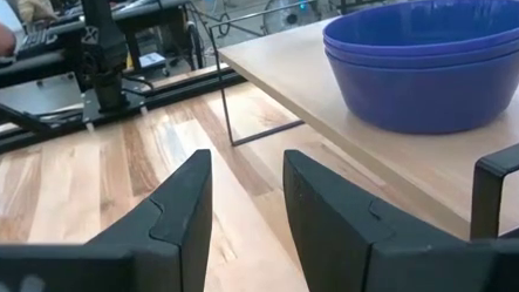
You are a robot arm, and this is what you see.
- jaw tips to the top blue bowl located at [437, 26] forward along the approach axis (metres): 0.18
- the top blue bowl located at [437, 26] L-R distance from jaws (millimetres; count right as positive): 156
